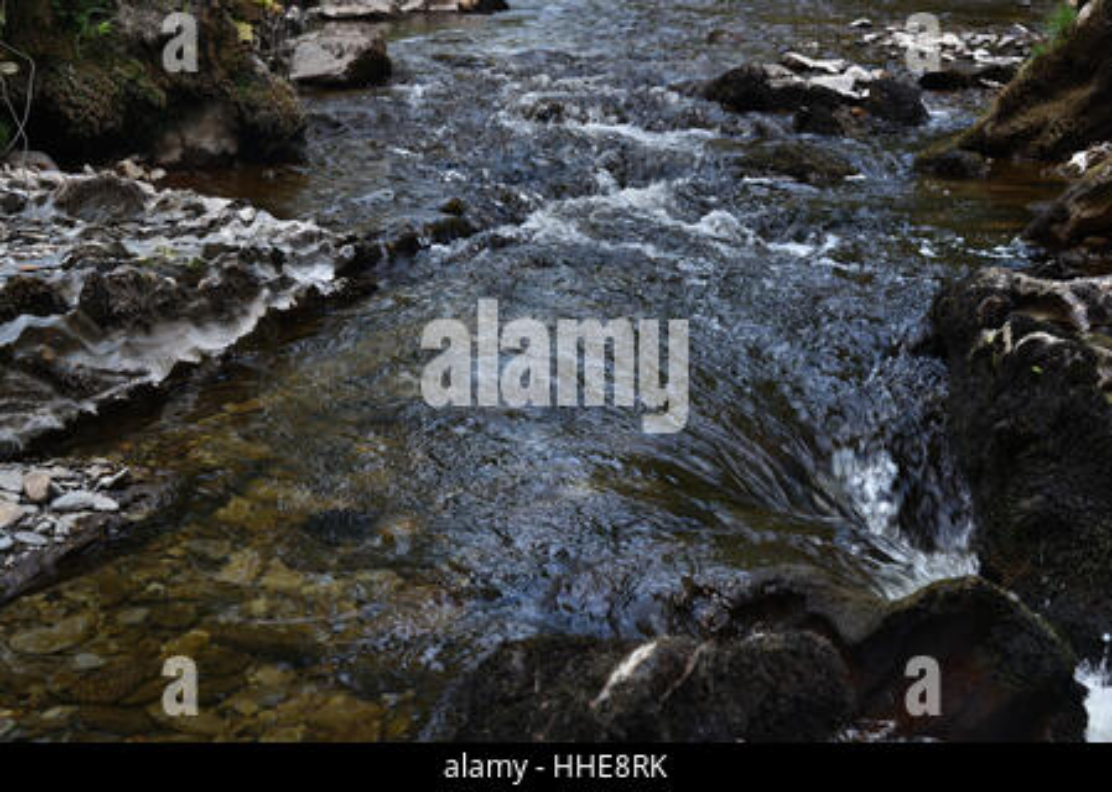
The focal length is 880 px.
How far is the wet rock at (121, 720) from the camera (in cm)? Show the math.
Edges: (77, 720), (155, 725)
True span ≈ 25.0 cm
Apparent span = √((155 − 77)² + (725 − 720)²) = 78 px
Distance from the camera = focal length × true span / apparent span = 880 × 25.0 / 78 = 282.1 cm
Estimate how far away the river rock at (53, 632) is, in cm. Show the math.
Edges: (9, 647), (97, 623)
True span ≈ 32.4 cm
Apparent span = √((97 − 9)² + (647 − 623)²) = 91 px
Distance from the camera = focal length × true span / apparent span = 880 × 32.4 / 91 = 313.3 cm
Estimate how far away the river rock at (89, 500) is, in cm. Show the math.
Edges: (50, 503), (118, 502)
True span ≈ 29.0 cm
Apparent span = √((118 − 50)² + (503 − 502)²) = 68 px
Distance from the camera = focal length × true span / apparent span = 880 × 29.0 / 68 = 375.3 cm
